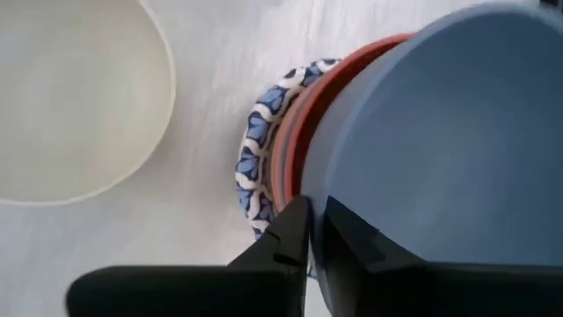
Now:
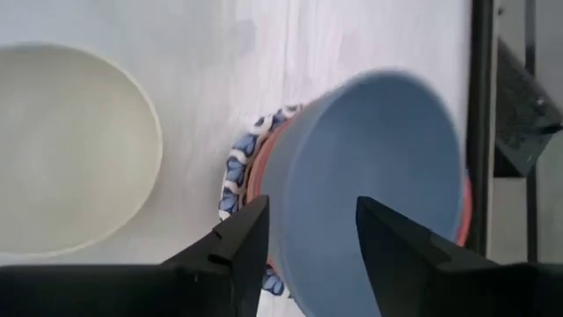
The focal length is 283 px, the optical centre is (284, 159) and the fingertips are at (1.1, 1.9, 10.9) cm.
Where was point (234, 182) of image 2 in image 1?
[255, 142]
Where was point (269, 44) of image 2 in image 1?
out of view
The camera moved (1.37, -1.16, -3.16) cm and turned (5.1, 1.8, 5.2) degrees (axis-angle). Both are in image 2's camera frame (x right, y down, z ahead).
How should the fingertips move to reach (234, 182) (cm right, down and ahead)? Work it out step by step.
Same point in image 1: (255, 142)
Lens distortion: small
Corrected for the turn = (255, 142) rotated by (-5.1, -1.8, -5.2) degrees = (246, 170)
Disparity in x = 246 - 234 = 12 px
Pixels from centre = 246 - 284 = -38 px
Depth = (focal length × move right - pixels from centre × move ahead) / disparity = (283 × 1.37 - (-38) × (-3.16)) / 12 = (387.71 - 120.08) / 12 = 267.63 / 12 = 22.3 cm
Right of the camera = (x - centre x) × depth / focal length = (234 - 284) × 22.3 / 283 = -3.9 cm
Down from the camera = (y - centre y) × depth / focal length = (182 - 159) × 22.3 / 283 = 1.8 cm
Offset = (right, down, depth) - fingertips = (-3.9, 1.8, 22.3) - (1.1, 1.9, 10.9) = (-5.0, -0.1, 11.4) cm
Between the fingers? no
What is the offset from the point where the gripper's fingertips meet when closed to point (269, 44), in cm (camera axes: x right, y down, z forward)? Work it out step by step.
Same point in image 1: out of view, so can't triangulate
Depth by eye ≈ 32.0 cm
Right of the camera = (x - centre x) × depth / focal length = (269 - 284) × 32.0 / 283 = -1.7 cm
Down from the camera = (y - centre y) × depth / focal length = (44 - 159) × 32.0 / 283 = -13.0 cm
Offset = (right, down, depth) - fingertips = (-1.7, -13.0, 32.0) - (1.1, 1.9, 10.9) = (-2.8, -14.9, 21.1) cm
Between the fingers? no
